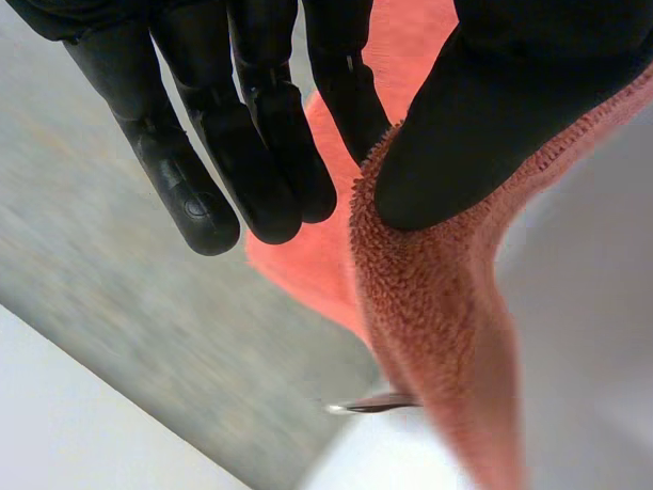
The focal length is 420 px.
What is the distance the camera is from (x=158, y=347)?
1.950 ft

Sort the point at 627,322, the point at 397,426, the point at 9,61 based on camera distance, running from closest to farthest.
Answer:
the point at 627,322 → the point at 397,426 → the point at 9,61

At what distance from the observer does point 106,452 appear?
518 mm

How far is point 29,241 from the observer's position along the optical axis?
57.9 cm

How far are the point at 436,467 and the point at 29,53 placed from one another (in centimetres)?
71.9

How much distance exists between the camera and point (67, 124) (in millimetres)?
578

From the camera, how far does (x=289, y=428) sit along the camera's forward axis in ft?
2.003

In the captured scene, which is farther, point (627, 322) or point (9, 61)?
point (9, 61)

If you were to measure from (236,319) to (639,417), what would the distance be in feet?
1.558

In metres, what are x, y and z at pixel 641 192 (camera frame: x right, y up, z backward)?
(0.292, 0.048, -0.388)

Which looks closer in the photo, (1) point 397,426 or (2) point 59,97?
(1) point 397,426

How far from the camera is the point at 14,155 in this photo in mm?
576

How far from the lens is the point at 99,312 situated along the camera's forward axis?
0.588 meters

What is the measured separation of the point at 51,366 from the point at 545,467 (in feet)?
1.965

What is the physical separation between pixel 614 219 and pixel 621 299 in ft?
0.368

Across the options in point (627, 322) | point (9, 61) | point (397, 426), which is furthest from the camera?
point (9, 61)

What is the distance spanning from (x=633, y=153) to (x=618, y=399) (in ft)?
0.989

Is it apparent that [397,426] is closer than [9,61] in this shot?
Yes

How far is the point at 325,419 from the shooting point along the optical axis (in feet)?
2.014

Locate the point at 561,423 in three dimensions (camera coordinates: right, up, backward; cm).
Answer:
(16.2, -12.3, -28.7)

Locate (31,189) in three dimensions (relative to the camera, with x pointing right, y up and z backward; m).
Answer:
(-0.413, 0.078, -0.578)

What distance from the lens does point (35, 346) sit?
57.2 cm

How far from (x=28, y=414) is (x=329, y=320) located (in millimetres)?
409
